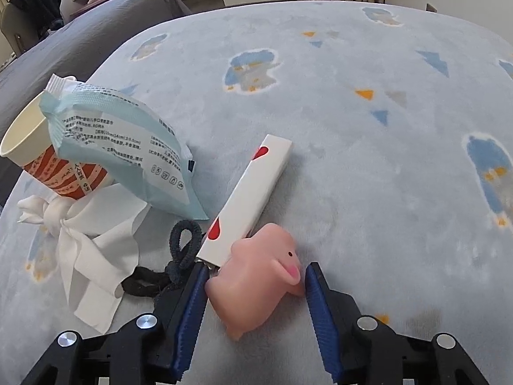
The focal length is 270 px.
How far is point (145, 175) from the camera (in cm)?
12.6
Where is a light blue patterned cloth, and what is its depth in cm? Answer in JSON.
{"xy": [444, 193], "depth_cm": 13.6}
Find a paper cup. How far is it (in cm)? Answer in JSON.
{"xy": [64, 171], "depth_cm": 14.5}
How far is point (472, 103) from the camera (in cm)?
17.2
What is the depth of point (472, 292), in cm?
10.4
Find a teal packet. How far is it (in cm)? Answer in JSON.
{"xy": [99, 126], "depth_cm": 10.7}
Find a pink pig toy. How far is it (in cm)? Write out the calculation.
Position in the image: (263, 267)
Edges: (213, 305), (295, 253)
Size in pixels = √((295 - 213)² + (305 - 253)²) = 97 px
Physical size ≈ 3.9 cm
Depth = focal length · physical size / size in pixels = 270 · 3.9 / 97 = 10.9 cm
